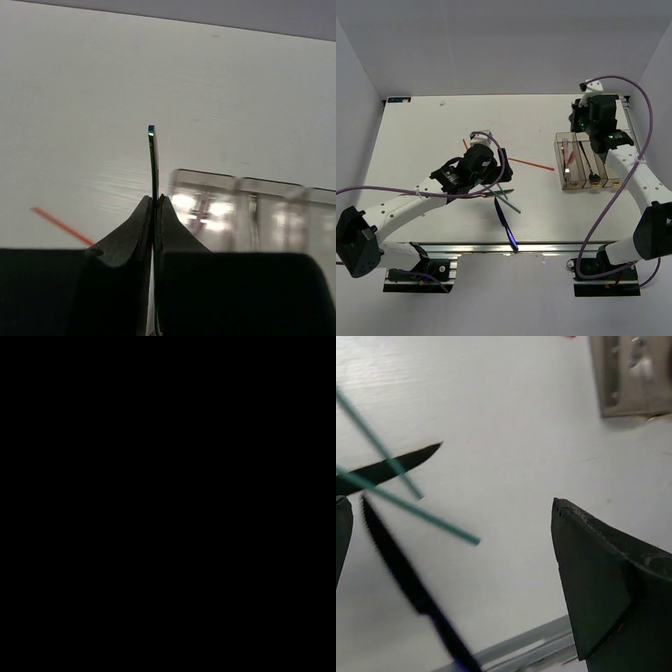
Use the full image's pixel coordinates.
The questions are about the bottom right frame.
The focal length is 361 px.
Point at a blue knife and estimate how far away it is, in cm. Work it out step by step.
Position in the image: (405, 581)
Endpoints: (407, 600), (425, 588)
Apparent size = √((425 − 407)² + (600 − 588)²) = 22 px
Actual size ≈ 1.8 cm
Depth = focal length × actual size / apparent size = 361 × 1.8 / 22 = 29.5 cm
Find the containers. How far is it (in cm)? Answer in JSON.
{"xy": [607, 381], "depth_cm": 37.1}
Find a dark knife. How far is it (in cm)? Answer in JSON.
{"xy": [360, 476], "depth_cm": 28.4}
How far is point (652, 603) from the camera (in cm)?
6.9
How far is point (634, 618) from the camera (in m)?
0.077
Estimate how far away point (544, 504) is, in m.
0.355
